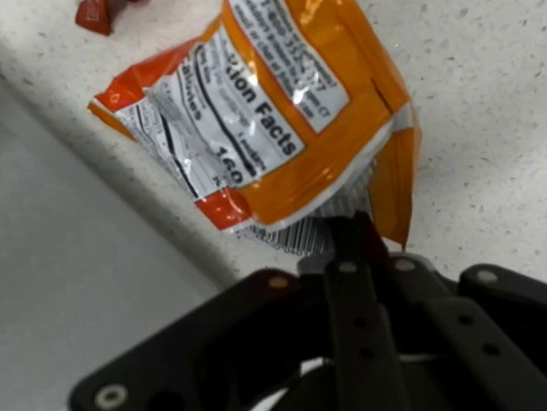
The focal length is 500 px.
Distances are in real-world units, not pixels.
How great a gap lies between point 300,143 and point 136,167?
4.28 inches

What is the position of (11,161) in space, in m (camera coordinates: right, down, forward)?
(-0.108, -0.018, 0.202)

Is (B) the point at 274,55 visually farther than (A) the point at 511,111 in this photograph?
No

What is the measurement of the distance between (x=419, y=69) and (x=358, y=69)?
3.37 inches

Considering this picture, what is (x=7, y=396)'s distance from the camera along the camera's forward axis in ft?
0.944

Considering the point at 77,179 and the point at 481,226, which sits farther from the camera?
the point at 481,226

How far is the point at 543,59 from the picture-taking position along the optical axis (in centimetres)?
19.0

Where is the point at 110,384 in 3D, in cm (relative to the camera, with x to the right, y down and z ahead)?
(-2.9, 3.2, 8.9)

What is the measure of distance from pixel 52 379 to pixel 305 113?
24.2 cm

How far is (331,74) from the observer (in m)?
0.114

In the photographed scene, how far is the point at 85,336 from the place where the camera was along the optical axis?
10.34 inches

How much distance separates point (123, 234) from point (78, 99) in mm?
65

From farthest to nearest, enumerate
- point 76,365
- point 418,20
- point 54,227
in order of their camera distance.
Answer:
point 76,365 → point 54,227 → point 418,20

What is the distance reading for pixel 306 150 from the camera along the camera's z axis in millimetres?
121

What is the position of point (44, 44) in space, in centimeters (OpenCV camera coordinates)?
(-8.4, -5.9, 18.0)

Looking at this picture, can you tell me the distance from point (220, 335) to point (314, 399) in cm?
2.4

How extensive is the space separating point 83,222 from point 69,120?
49 mm

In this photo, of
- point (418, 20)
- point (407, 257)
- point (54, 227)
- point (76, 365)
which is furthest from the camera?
point (76, 365)

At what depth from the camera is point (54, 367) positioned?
275mm

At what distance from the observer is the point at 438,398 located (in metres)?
0.089

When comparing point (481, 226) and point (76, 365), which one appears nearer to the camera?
point (481, 226)

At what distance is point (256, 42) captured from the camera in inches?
4.46

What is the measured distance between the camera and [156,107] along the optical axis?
0.138 meters
